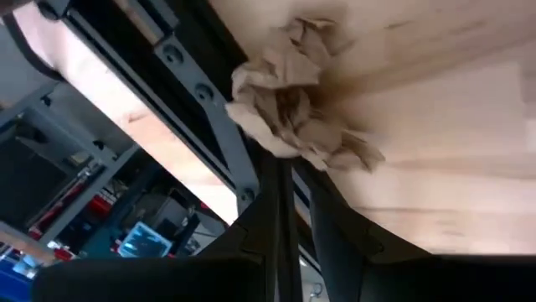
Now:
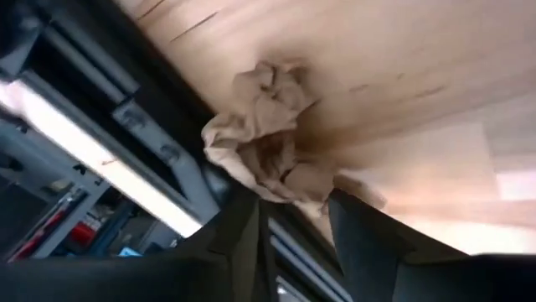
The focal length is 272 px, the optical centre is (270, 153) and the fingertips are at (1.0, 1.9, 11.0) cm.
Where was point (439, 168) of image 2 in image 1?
[465, 117]
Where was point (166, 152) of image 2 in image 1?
[200, 90]
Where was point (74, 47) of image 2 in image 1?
out of view
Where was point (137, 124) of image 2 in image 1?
[175, 60]
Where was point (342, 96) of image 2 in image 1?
[378, 34]
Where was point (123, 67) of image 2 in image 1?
[164, 1]
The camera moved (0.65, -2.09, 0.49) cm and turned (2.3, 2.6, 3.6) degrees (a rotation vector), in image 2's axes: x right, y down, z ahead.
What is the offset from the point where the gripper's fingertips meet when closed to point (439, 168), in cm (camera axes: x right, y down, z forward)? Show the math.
In image 1: (465, 117)
Lens distortion: small
With the camera's turn undone = (465, 117) rotated by (-2.3, -2.6, -3.6) degrees = (444, 118)
Parallax in y = 118 - 168 = -50 px
Pixels from centre = 118 - 153 = -35 px
Depth = (focal length · move down - pixels from centre · move ahead) / parallax = (272 · (-2.09) - (-35) · 0.49) / (-50) = (-568.48 - (-17.15)) / (-50) = -551.33 / (-50) = 11.0 cm
Right of the camera = (x - centre x) · depth / focal length = (439 - 270) · 11.0 / 272 = 6.8 cm
Down from the camera = (y - centre y) · depth / focal length = (168 - 153) · 11.0 / 272 = 0.6 cm
From the fingertips = (right, down, depth) - fingertips = (6.8, 0.6, 11.0) - (1.0, 1.9, 11.0) = (5.8, -1.3, 0.0) cm
If I closed now, would that point be between the fingertips? no
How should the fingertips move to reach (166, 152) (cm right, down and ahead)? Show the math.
In image 1: (200, 90)
Lens distortion: small
With the camera's turn undone = (200, 90) rotated by (-2.3, -2.6, -3.6) degrees = (184, 106)
Parallax in y = 106 - 152 = -46 px
Pixels from centre = 106 - 153 = -47 px
Depth = (focal length · move down - pixels from centre · move ahead) / parallax = (272 · (-2.09) - (-47) · 0.49) / (-46) = (-568.48 - (-23.03)) / (-46) = -545.45 / (-46) = 11.9 cm
Right of the camera = (x - centre x) · depth / focal length = (166 - 270) · 11.9 / 272 = -4.6 cm
Down from the camera = (y - centre y) · depth / focal length = (152 - 153) · 11.9 / 272 = 0.0 cm
From the fingertips = (right, down, depth) - fingertips = (-4.6, 0.0, 11.9) - (1.0, 1.9, 11.0) = (-5.6, -1.9, 0.9) cm
If I closed now, would that point be between the fingertips? no
